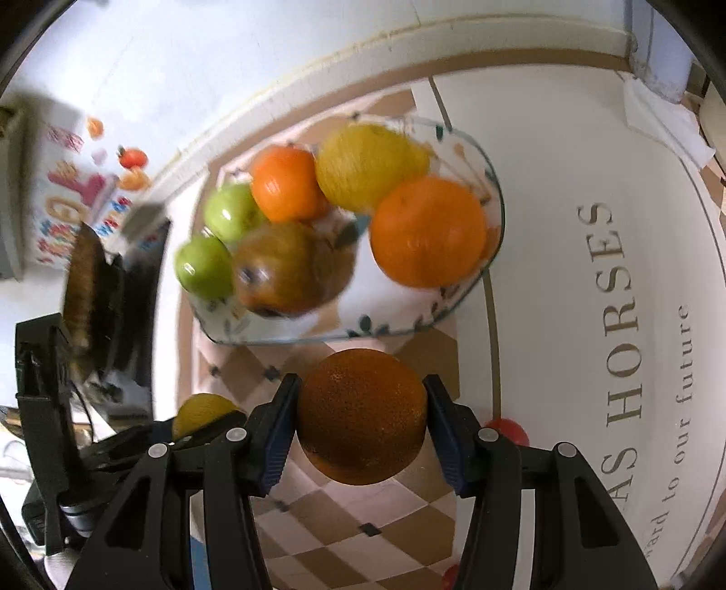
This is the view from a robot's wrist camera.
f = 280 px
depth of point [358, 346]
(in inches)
7.4 inches
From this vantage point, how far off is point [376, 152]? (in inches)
5.4 inches
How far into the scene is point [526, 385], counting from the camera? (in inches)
5.4 inches
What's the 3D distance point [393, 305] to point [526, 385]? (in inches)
3.7 inches
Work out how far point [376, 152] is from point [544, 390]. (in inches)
6.4 inches
